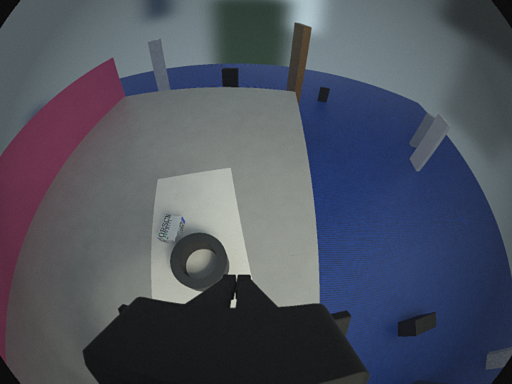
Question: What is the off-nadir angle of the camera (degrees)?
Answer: 36 degrees

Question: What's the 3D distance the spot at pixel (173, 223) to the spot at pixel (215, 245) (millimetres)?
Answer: 123 mm

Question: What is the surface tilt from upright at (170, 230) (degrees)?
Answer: 90 degrees

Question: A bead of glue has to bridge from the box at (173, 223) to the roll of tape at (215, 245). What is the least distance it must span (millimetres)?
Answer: 19 mm

